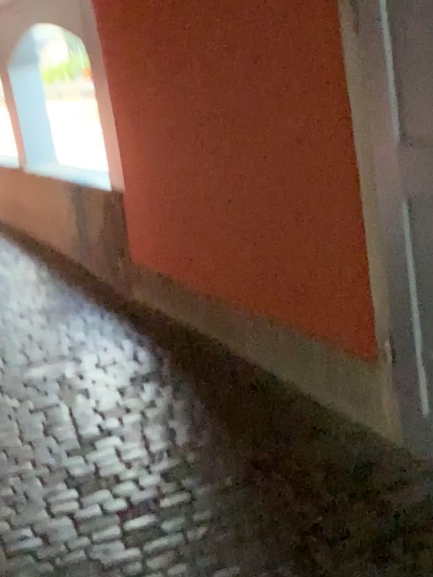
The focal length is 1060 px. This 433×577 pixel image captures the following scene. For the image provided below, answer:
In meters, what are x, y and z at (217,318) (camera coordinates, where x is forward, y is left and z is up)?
(4.98, 0.00, -0.14)

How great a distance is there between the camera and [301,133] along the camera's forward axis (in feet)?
12.4

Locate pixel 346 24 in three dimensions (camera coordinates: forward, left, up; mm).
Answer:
(3250, -404, 821)

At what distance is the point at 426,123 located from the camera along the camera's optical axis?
9.69ft

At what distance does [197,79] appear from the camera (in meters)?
4.62

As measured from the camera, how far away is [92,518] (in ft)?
11.0

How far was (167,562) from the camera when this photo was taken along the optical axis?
9.83 feet

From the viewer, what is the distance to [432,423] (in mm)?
3234

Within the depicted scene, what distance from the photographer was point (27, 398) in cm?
458

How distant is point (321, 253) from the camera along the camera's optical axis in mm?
3801

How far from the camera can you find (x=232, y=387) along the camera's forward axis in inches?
172
